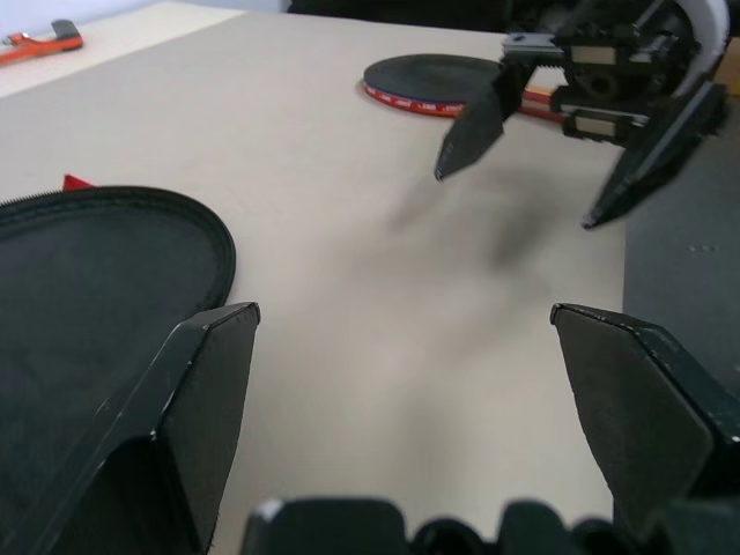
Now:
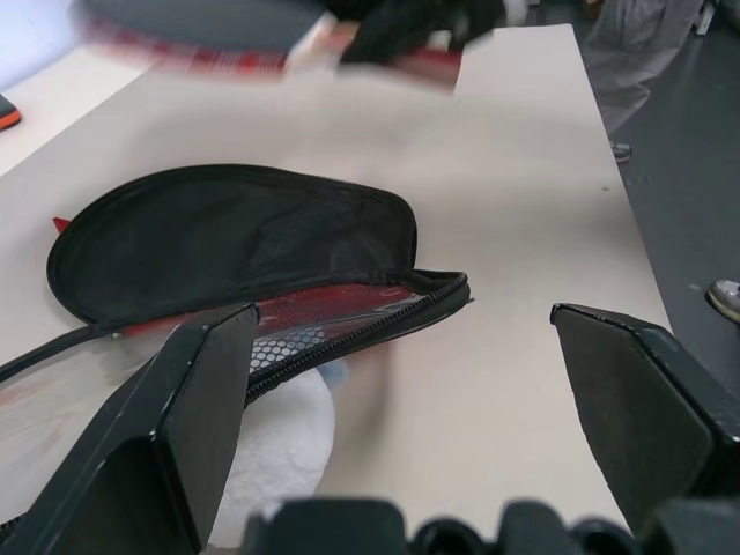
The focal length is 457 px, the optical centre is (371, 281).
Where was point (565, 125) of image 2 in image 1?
hidden
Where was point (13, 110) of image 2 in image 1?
[76, 35]
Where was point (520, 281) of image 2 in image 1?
[468, 248]
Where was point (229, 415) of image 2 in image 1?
on the gripper
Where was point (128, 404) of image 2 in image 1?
on the gripper
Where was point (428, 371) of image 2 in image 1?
[334, 308]
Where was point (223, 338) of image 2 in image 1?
on the gripper
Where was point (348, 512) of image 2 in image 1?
on the gripper
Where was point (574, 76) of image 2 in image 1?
hidden
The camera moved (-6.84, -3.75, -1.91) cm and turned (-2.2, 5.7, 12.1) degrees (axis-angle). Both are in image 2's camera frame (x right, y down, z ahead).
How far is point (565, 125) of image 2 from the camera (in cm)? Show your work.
Match in image 1: hidden, so can't triangulate
Depth by eye ≈ 40.7 cm
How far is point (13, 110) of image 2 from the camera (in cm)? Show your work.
Match in image 1: (76, 35)
Lens distortion: too large to triangulate
Depth by eye ≈ 54.7 cm
